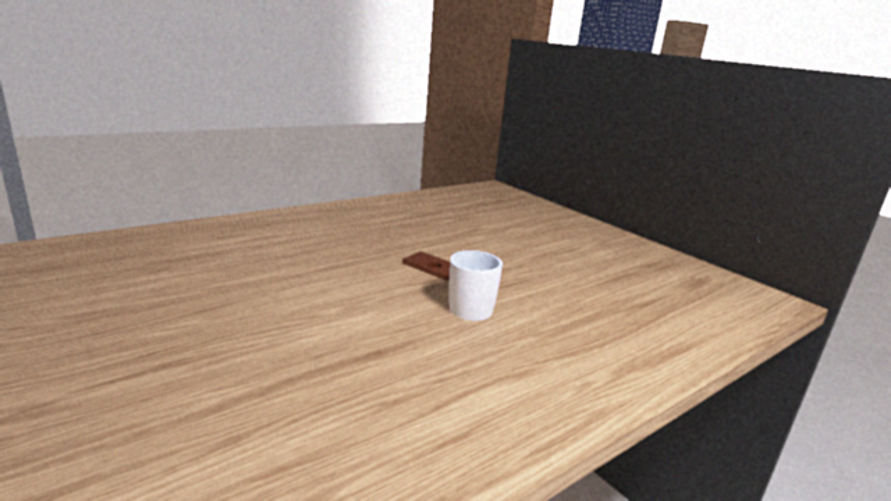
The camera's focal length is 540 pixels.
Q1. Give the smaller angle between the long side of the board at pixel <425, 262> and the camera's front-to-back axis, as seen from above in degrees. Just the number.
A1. 56

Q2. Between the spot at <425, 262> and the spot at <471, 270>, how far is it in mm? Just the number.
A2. 197

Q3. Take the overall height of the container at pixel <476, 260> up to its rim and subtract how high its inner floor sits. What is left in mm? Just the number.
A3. 72

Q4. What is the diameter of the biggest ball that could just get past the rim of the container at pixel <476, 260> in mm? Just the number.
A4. 68

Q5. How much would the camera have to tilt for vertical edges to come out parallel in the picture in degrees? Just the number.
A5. 23

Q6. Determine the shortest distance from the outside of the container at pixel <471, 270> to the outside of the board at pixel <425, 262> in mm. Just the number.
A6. 61

